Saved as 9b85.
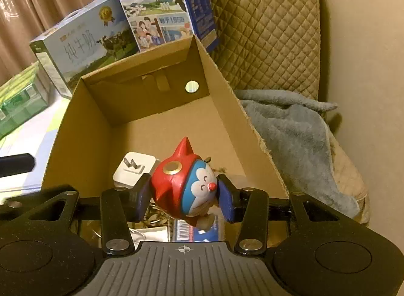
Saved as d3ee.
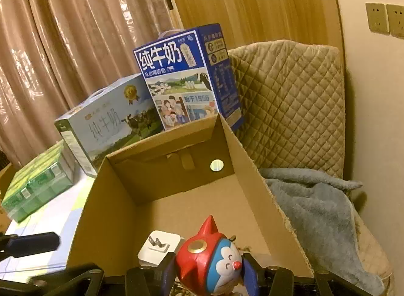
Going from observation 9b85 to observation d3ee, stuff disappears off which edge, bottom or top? Bottom.
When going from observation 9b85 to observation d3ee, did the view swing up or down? Up.
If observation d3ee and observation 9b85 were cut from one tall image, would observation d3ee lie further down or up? Up.
